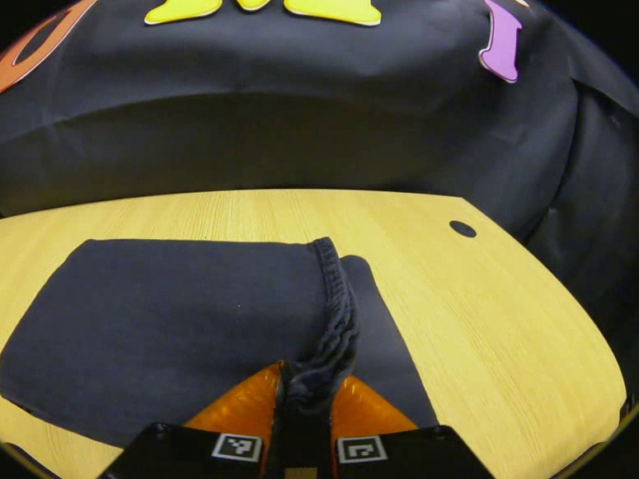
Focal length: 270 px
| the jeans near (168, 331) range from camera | 6.7 in |
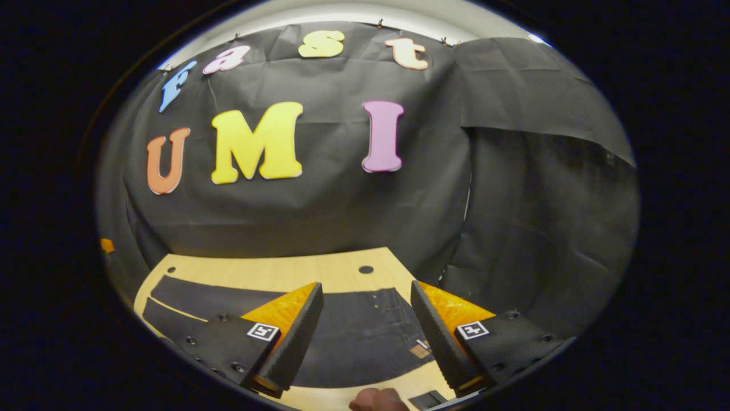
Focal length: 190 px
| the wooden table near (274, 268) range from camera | 22.7 in |
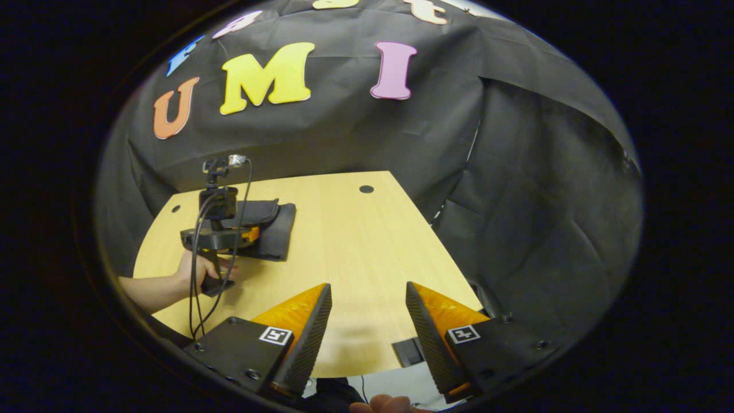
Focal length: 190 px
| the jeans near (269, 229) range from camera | 18.6 in |
